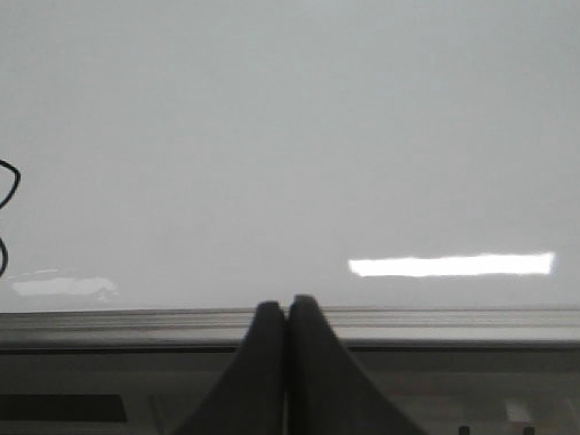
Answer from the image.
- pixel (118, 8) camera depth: 34.9 cm
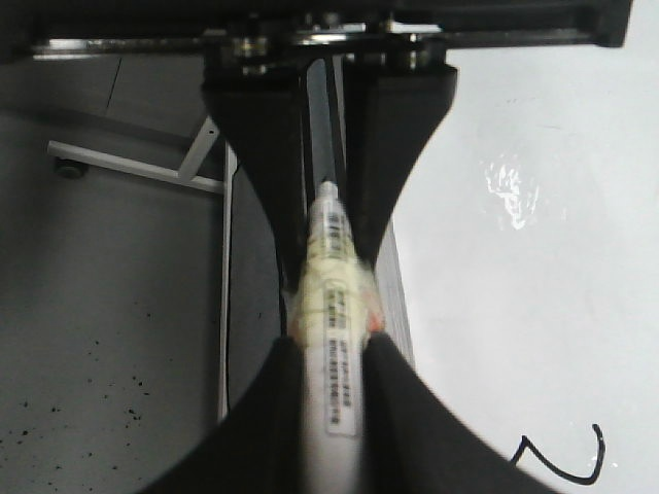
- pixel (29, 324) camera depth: 96.4 cm
